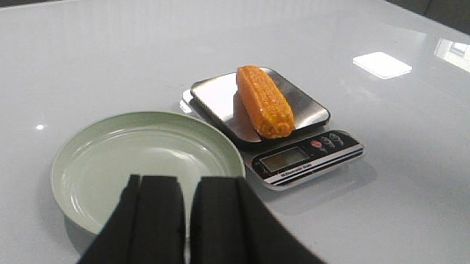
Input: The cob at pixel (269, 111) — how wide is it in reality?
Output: Approximately 45mm.
